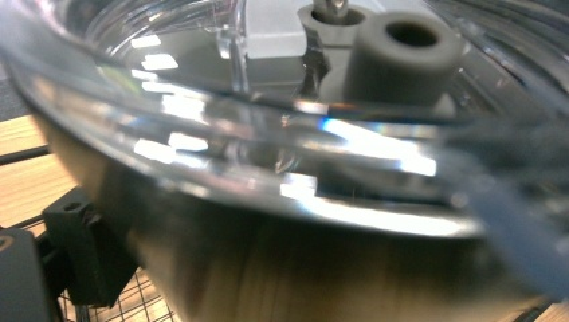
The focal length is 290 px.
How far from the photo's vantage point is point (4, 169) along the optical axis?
24.4 centimetres

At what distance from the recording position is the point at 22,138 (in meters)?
0.265

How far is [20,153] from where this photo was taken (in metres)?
0.255

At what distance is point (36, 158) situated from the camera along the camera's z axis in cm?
25.2

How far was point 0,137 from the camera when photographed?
0.870 feet

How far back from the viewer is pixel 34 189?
23.4 centimetres

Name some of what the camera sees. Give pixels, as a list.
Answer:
- grey knob (403, 57)
- pot (269, 267)
